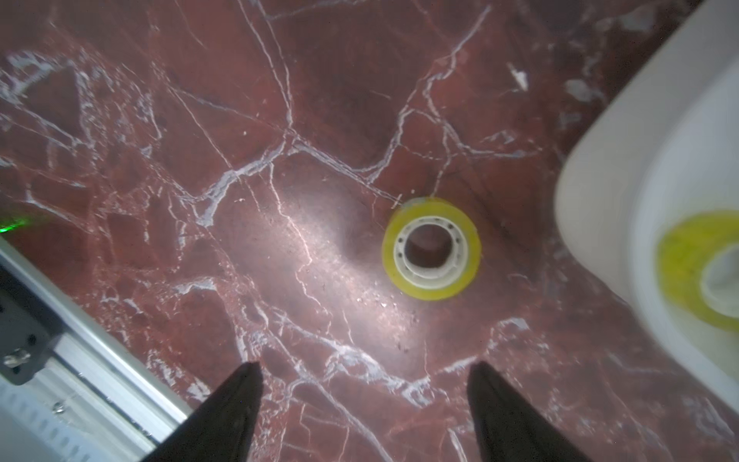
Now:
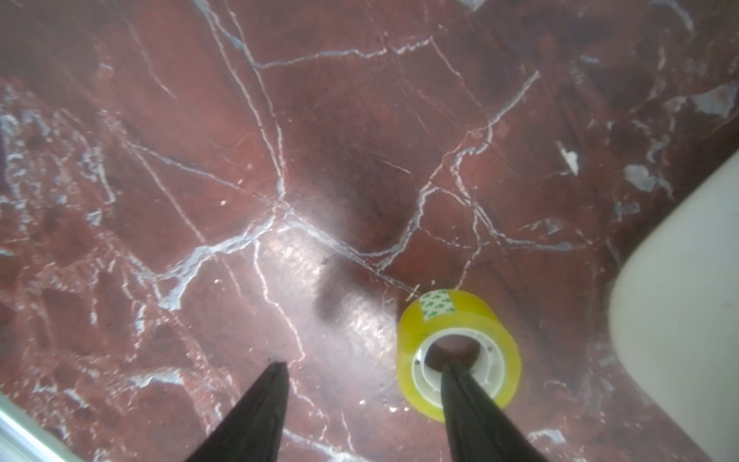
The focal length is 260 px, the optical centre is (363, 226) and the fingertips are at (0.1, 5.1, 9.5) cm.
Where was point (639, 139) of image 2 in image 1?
[575, 57]
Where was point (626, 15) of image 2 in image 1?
out of view
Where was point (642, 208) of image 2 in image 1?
[583, 116]
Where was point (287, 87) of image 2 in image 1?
[292, 34]
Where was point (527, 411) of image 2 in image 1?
[495, 302]
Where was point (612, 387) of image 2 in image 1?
[566, 278]
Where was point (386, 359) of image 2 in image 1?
[377, 260]
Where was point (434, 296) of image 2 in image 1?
[412, 200]
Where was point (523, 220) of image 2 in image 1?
[483, 133]
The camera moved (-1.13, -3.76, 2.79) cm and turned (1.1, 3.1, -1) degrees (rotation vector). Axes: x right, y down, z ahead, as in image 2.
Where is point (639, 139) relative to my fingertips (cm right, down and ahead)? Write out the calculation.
Match in image 1: (575, 57)
Lens distortion: small
Without the rotation = (575, 57) rotated by (-1.1, -3.1, 1) degrees = (553, 74)
Disparity in x = 553 − 639 = -86 px
Pixels from centre = 553 − 363 = 190 px
Depth = (focal length × move right − pixels from centre × move ahead) / disparity = (260 × (-1.13) − 190 × 2.79) / (-86) = (-293.8 − 530.1) / (-86) = -823.9 / (-86) = 9.6 cm
Right of the camera ≈ 10.2 cm
Down from the camera ≈ -3.0 cm
From the fingertips = (right, down, depth) − fingertips = (10.2, -3.0, 9.6) − (0.1, 5.1, 9.5) = (10.1, -8.1, 0.1) cm
Is that point where the fingertips would close? no
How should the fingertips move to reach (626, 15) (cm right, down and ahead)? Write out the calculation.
Match in image 1: out of view, so can't triangulate
Estimated depth ≈ 8.9 cm
Right of the camera ≈ 9.1 cm
Down from the camera ≈ -6.8 cm
From the fingertips = (right, down, depth) − fingertips = (9.1, -6.8, 8.9) − (0.1, 5.1, 9.5) = (9.0, -11.9, -0.6) cm
Is that point where the fingertips would close? no
